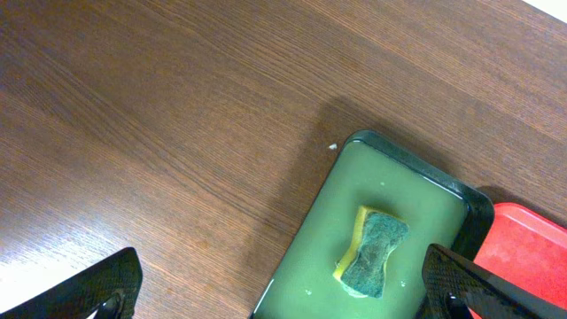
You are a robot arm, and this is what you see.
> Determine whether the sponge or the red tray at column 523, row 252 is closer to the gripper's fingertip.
sponge
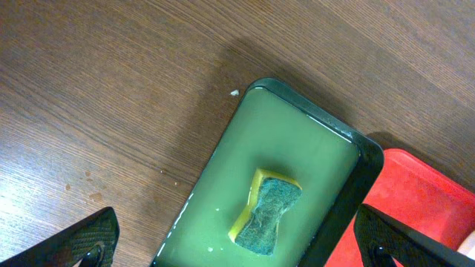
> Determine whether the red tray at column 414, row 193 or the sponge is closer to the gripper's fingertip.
sponge
